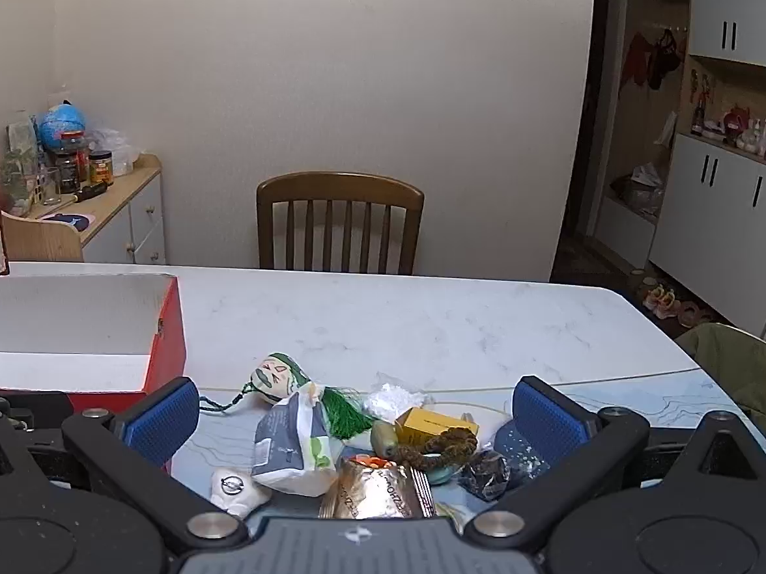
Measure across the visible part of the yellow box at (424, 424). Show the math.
Actual size ≈ 6.3 cm
Endpoints: (396, 430), (460, 418)
Size in pixels = √((460 - 396)² + (430 - 418)²) = 65 px
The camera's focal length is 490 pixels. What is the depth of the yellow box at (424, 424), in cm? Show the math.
Depth = focal length · actual size / size in pixels = 490 · 6.3 / 65 = 47.5 cm
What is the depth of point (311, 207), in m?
1.319
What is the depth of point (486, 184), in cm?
144.4
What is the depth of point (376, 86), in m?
1.293
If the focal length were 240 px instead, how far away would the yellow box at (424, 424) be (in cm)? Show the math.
Depth = focal length · actual size / size in pixels = 240 · 6.3 / 65 = 23.3 cm
